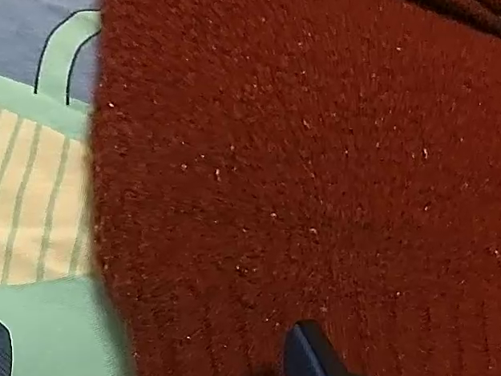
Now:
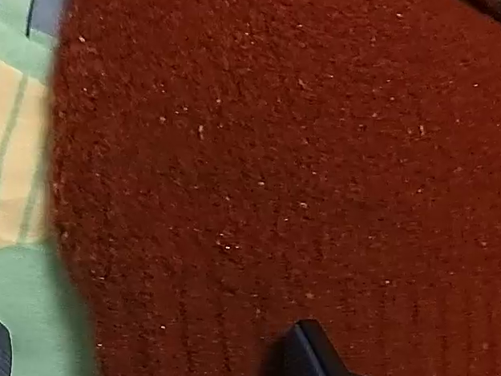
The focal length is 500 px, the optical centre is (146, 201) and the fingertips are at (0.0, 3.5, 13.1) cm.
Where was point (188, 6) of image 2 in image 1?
[201, 66]
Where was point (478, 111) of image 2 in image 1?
[482, 128]
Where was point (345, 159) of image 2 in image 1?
[351, 187]
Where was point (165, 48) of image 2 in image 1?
[183, 105]
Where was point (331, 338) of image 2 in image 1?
[334, 340]
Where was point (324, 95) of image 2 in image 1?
[327, 132]
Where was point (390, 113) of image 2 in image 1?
[393, 141]
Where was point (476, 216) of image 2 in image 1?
[485, 226]
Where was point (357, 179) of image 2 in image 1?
[363, 204]
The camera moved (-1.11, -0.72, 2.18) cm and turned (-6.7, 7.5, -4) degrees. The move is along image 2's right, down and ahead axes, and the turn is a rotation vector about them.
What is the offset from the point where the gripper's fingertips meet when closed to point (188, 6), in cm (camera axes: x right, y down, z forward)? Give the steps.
In image 1: (201, 66)
Lens distortion: noticeable, but triangulation still works here
With the camera's turn undone = (201, 66) rotated by (6.7, -7.5, 4) degrees = (148, 4)
Parallax in x = 148 - 188 = -40 px
Pixels from centre = 148 - 146 = 2 px
Depth = (focal length * move right - pixels from centre * move ahead) / parallax = (500 * (-1.11) - 2 * 2.18) / (-40) = (-555 - 4.36) / (-40) = -559.36 / (-40) = 14.0 cm
Right of the camera ~ 1.3 cm
Down from the camera ~ -5.8 cm
From the fingertips = (right, down, depth) - fingertips = (1.3, -5.8, 14.0) - (0.0, 3.5, 13.1) = (1.3, -9.3, 0.9) cm
Is that point where the fingertips would close? no
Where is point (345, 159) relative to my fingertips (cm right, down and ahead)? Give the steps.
In image 1: (351, 187)
Lens distortion: noticeable, but triangulation still works here
With the camera's turn undone = (351, 187) rotated by (6.7, -7.5, 4) degrees = (282, 142)
Parallax in x = 282 - 345 = -63 px
Pixels from centre = 282 - 146 = 136 px
Depth = (focal length * move right - pixels from centre * move ahead) / parallax = (500 * (-1.11) - 136 * 2.18) / (-63) = (-555 - 296.48) / (-63) = -851.48 / (-63) = 13.5 cm
Right of the camera ~ 5.7 cm
Down from the camera ~ -1.2 cm
From the fingertips = (right, down, depth) - fingertips = (5.7, -1.2, 13.5) - (0.0, 3.5, 13.1) = (5.7, -4.7, 0.4) cm
Is that point where the fingertips would close? no
